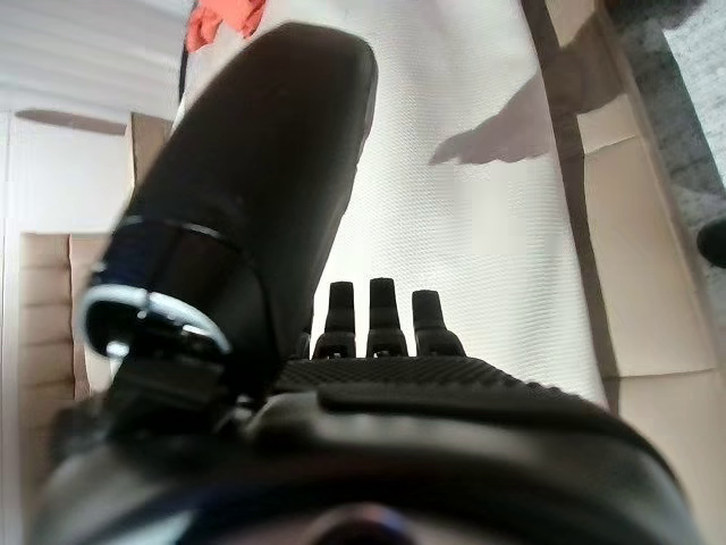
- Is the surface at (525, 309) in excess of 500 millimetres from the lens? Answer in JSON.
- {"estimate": false}
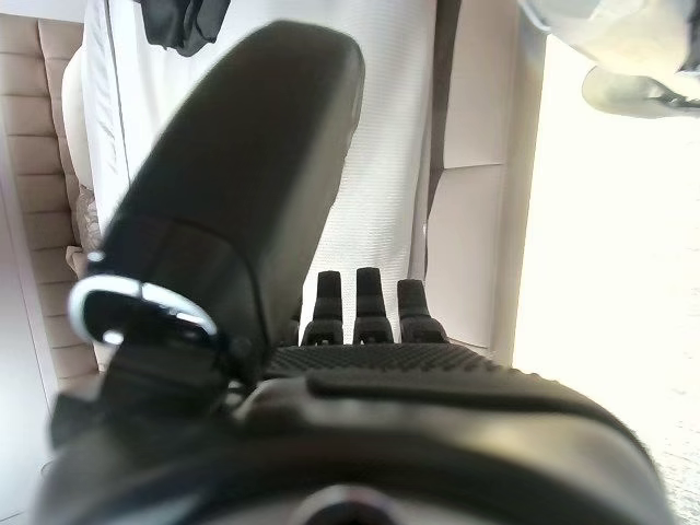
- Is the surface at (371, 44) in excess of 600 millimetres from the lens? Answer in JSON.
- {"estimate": false}
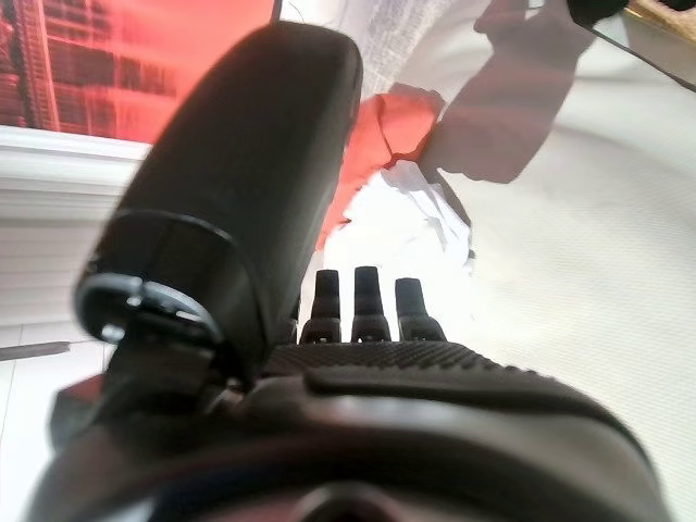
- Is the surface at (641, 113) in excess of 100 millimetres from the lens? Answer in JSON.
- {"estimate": true}
